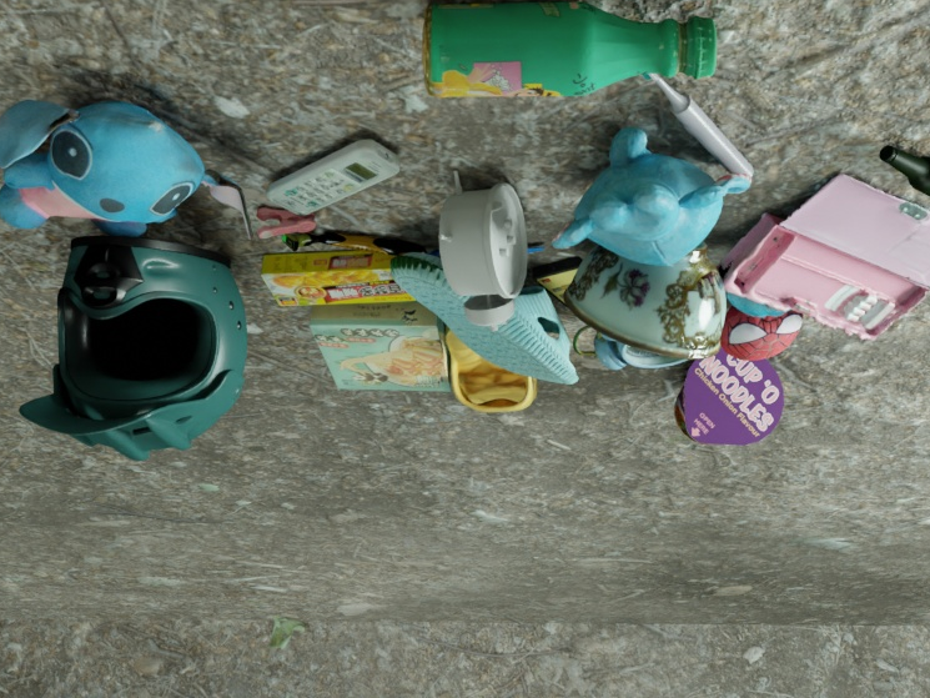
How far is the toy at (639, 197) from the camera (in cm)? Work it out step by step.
Edge pixels: (636, 127), (565, 248)
Physical size ~ 12.0 cm
Size in the image = sqrt((636 - 565)**2 + (248 - 127)**2) = 140 px
Focal length ~ 1150 px
Distance from the camera = focal length * physical size / size in the image = 1150 * 12.0 / 140 = 98.6 cm
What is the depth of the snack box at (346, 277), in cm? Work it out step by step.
Edge pixels: (263, 280), (392, 275)
Physical size ~ 13.6 cm
Size in the image = sqrt((392 - 263)**2 + (280 - 275)**2) = 129 px
Distance from the camera = focal length * physical size / size in the image = 1150 * 13.6 / 129 = 121.2 cm
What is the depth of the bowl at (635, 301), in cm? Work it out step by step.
Edge pixels: (565, 301), (727, 301)
Physical size ~ 15.5 cm
Size in the image = 727 - 565 = 162 px
Distance from the camera = focal length * physical size / size in the image = 1150 * 15.5 / 162 = 110.0 cm
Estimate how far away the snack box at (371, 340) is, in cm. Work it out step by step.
Edge pixels: (317, 344), (444, 345)
Physical size ~ 14.8 cm
Size in the image = sqrt((444 - 317)**2 + (345 - 344)**2) = 127 px
Distance from the camera = focal length * physical size / size in the image = 1150 * 14.8 / 127 = 134.0 cm
